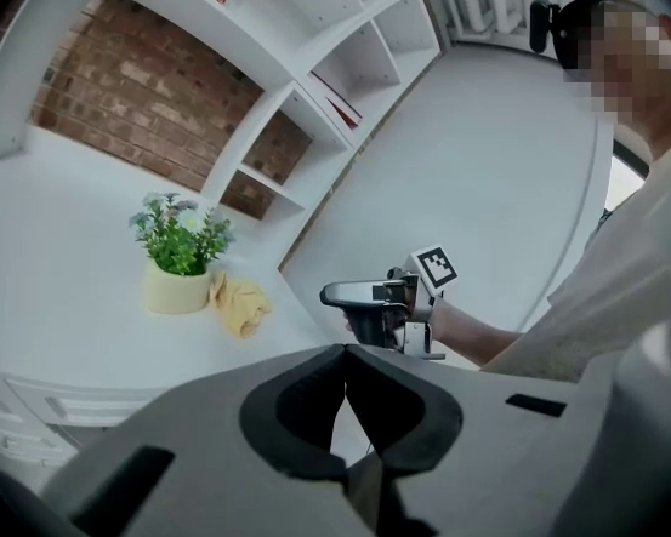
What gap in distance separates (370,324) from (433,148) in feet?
2.92

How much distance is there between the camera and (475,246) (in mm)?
584

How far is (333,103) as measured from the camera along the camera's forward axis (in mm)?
433

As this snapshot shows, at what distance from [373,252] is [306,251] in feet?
1.32

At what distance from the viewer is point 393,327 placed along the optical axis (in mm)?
256

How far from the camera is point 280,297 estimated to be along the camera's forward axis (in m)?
0.53

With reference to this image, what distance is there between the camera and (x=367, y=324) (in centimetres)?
26.1

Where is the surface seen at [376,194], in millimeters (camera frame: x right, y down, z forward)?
(202, -364, 840)

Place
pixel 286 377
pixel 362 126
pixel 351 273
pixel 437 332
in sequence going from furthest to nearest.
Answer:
1. pixel 351 273
2. pixel 362 126
3. pixel 437 332
4. pixel 286 377

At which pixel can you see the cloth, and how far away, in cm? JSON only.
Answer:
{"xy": [243, 304], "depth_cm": 35.5}

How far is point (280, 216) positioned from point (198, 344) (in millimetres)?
534

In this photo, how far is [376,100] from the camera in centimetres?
51.3

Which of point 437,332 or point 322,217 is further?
point 322,217

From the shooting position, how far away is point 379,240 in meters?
0.81

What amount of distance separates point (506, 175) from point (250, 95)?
104.5 cm

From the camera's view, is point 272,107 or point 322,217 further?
point 322,217

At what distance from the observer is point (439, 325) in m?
0.24

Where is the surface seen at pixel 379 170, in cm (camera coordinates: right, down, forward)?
(22.4, -50.8, 85.2)
